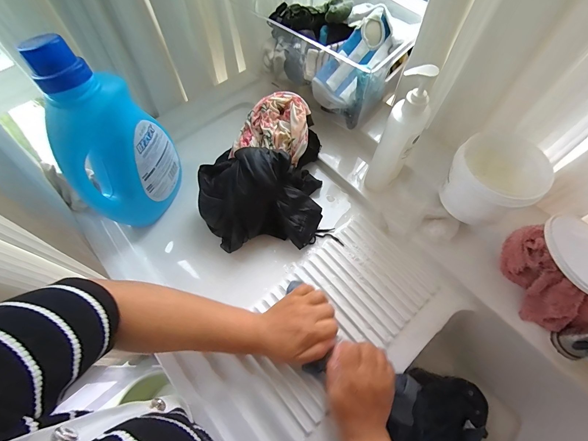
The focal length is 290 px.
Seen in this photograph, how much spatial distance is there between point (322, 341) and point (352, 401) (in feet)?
0.254

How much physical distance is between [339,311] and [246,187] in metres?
0.250

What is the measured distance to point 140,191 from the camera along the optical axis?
0.491 m

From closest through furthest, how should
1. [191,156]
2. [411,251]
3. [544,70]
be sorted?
[544,70], [411,251], [191,156]

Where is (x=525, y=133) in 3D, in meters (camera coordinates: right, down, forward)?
(0.357, -0.134, 0.447)

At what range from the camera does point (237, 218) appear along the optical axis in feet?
1.512

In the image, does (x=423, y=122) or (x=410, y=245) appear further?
(x=410, y=245)

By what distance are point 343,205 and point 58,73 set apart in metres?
0.654

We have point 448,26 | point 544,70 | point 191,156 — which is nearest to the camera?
point 544,70

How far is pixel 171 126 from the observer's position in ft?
2.190

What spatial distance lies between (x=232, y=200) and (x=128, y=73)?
1.178 ft

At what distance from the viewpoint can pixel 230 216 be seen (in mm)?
466

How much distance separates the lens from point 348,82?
560 millimetres

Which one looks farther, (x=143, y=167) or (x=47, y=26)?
(x=47, y=26)

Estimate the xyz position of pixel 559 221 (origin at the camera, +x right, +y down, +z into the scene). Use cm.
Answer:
(38.6, 0.2, 42.2)

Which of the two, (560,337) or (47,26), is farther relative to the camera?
(47,26)

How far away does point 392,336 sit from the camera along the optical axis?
0.464 meters

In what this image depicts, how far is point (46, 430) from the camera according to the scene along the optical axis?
0.207 metres

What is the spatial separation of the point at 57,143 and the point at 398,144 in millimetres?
511

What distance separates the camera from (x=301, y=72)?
0.571m

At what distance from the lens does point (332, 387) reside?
38.0 centimetres

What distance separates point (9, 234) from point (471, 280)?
2.622 ft

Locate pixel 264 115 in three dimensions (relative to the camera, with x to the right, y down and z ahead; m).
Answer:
(-0.053, -0.191, 0.530)
